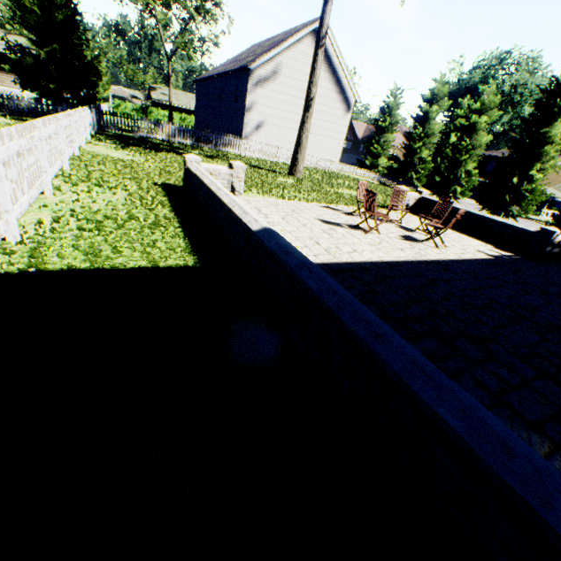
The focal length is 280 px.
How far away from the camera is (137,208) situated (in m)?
6.31

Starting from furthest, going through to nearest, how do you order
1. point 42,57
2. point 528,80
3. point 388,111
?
point 528,80, point 388,111, point 42,57

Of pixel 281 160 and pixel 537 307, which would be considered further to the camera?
pixel 281 160

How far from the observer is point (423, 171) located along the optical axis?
103 feet

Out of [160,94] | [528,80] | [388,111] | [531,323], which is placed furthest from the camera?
[528,80]

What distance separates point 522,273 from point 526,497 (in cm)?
808

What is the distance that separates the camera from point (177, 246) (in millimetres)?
4881

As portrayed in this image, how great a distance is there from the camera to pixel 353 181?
20491mm

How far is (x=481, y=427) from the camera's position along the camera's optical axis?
152 centimetres

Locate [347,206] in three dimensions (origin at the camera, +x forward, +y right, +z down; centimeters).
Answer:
(1118, 264, -291)

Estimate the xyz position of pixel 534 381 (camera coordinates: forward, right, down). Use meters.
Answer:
(3.36, 3.02, 1.20)

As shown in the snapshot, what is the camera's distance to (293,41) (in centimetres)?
2110

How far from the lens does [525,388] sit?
3.20m

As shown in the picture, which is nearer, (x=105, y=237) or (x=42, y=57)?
(x=105, y=237)

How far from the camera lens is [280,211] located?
837 cm

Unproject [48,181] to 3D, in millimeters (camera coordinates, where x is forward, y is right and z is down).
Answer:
(5938, -4862, -2065)

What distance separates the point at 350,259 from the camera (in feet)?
19.3

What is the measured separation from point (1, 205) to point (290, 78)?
973 inches

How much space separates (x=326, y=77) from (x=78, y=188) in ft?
79.5

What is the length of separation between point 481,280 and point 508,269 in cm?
202

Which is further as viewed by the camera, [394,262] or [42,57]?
[42,57]

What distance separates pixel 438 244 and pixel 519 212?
68.5 ft

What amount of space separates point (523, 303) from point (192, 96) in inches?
2281
